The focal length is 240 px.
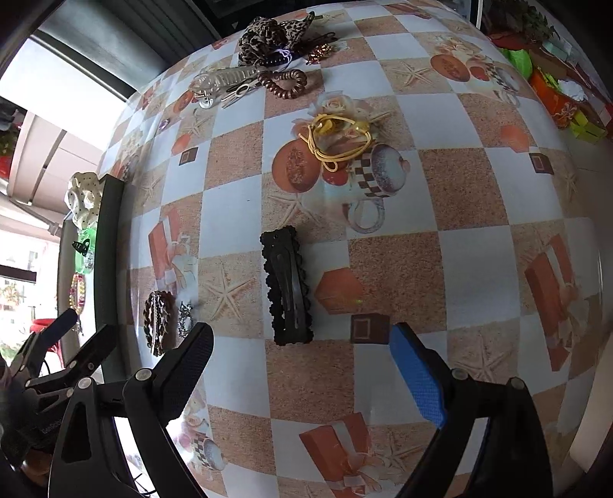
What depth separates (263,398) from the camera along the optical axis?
0.159 metres

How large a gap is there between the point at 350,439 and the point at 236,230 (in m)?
0.187

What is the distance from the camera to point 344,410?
140mm

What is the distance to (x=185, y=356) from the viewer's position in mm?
81

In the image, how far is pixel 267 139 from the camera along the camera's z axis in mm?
194

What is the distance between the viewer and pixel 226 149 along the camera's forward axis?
0.683 feet

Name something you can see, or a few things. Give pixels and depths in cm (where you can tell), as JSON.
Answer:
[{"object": "brown spiral tie", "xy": [285, 82]}, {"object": "leopard scrunchie", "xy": [272, 34]}, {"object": "black scalloped snap clip", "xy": [287, 290], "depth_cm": 15.8}]

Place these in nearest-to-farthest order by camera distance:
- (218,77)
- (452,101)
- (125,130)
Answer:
(452,101), (218,77), (125,130)

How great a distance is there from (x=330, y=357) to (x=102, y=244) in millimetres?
301

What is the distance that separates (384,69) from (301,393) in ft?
0.993

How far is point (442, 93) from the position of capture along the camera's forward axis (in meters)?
0.147

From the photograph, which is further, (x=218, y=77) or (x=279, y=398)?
(x=218, y=77)

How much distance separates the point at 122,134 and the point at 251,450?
550 mm

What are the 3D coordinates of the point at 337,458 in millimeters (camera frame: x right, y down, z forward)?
(28, 151, 133)

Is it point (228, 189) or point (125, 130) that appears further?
point (125, 130)

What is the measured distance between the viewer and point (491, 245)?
12.4 cm

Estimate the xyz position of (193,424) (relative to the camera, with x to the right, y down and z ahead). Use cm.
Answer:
(-10.6, 16.0, 17.4)

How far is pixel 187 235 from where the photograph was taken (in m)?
0.204
